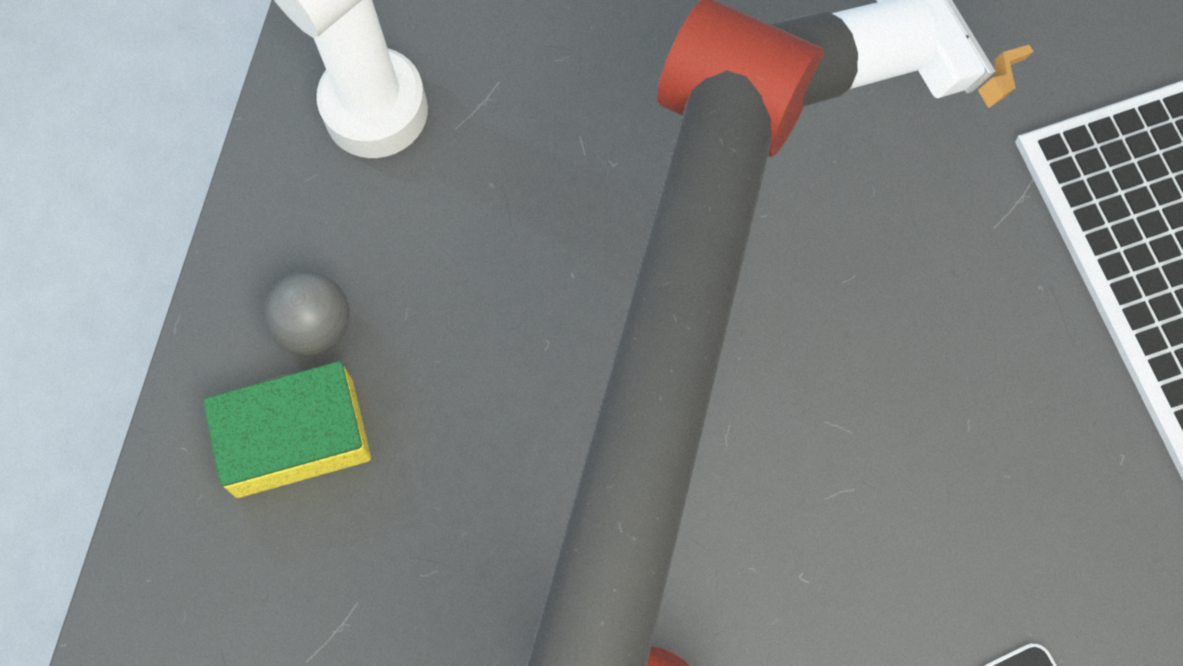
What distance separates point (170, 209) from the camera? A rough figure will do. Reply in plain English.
2053 mm.
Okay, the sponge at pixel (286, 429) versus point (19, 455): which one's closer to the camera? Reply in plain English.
The sponge at pixel (286, 429), it seems.
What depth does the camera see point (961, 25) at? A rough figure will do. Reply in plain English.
Looks like 944 mm.
